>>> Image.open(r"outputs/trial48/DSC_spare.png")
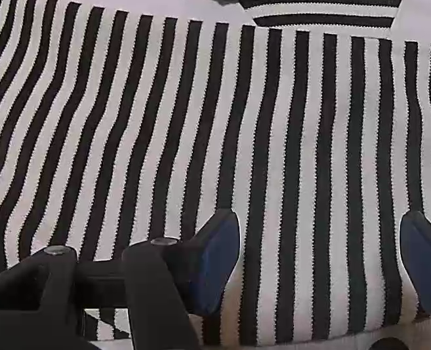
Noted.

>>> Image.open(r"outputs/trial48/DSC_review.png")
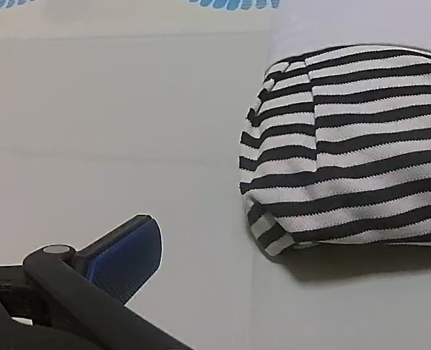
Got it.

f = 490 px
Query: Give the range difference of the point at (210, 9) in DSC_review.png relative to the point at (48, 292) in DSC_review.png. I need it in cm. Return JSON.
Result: {"value_cm": 37.4}
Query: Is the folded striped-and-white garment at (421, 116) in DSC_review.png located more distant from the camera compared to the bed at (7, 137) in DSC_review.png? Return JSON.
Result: {"value": false}
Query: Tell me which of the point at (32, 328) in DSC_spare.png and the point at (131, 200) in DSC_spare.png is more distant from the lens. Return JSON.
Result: {"value": "point at (131, 200) in DSC_spare.png"}
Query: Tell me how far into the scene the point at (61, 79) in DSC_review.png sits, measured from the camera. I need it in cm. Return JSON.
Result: {"value_cm": 42.1}
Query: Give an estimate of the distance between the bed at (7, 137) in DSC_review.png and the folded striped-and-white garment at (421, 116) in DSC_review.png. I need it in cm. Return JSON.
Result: {"value_cm": 31.8}
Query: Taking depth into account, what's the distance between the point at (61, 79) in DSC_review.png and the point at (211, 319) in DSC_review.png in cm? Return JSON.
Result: {"value_cm": 25.5}
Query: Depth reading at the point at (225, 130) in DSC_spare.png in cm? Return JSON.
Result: {"value_cm": 25.4}
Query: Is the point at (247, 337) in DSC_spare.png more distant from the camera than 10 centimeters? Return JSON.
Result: {"value": true}
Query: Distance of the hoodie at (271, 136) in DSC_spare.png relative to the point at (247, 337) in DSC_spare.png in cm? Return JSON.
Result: {"value_cm": 10.1}
